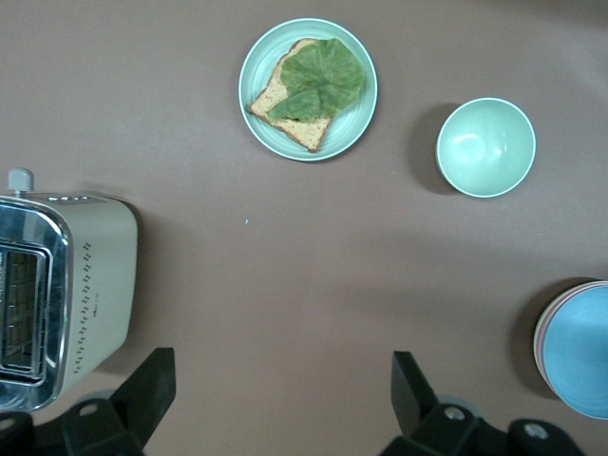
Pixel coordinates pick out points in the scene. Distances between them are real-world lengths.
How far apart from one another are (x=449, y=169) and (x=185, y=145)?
0.398m

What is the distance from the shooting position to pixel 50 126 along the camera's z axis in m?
0.564

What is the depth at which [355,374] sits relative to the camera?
1.957ft

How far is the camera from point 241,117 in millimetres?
556

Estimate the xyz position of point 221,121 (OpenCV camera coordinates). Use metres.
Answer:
(-0.129, -0.168, 0.558)

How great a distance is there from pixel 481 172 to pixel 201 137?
42.3cm

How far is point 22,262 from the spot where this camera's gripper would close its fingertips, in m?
0.413

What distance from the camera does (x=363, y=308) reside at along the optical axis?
584 mm

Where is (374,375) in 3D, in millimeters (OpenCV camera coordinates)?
(110, 233, 596)

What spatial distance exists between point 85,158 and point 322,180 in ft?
1.218

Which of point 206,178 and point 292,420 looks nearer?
point 206,178

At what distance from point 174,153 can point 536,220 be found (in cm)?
56.7

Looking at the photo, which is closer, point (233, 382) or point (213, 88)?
point (213, 88)

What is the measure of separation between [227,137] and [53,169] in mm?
280

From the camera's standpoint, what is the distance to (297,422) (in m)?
0.608

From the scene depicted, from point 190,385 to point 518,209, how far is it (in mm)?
594

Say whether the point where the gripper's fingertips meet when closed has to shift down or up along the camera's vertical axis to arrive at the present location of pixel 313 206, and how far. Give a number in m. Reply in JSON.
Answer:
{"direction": "up", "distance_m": 0.101}

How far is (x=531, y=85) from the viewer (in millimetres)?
541

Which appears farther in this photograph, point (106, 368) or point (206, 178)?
point (106, 368)

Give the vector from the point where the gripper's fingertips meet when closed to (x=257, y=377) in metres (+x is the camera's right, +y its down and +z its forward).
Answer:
(-0.070, 0.176, 0.437)

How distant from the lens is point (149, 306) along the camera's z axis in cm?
59.3

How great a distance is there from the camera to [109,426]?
95mm

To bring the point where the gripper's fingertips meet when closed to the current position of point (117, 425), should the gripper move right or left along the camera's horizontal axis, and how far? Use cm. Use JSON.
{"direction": "left", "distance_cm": 3.9}

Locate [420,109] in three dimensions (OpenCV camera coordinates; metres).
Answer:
(0.169, -0.183, 0.548)

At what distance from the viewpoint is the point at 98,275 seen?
46.3 cm
